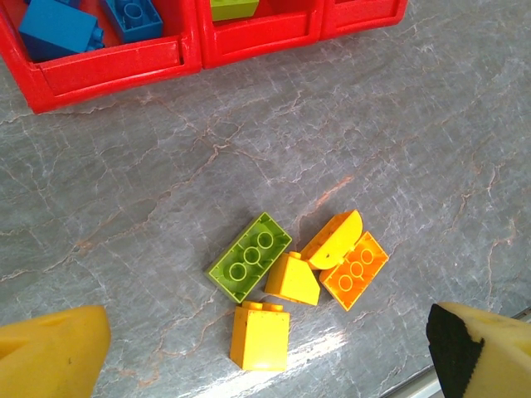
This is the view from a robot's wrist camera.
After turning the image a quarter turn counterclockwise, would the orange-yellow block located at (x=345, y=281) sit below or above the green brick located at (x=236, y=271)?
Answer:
above
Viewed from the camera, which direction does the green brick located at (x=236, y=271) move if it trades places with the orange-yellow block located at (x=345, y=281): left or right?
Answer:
right
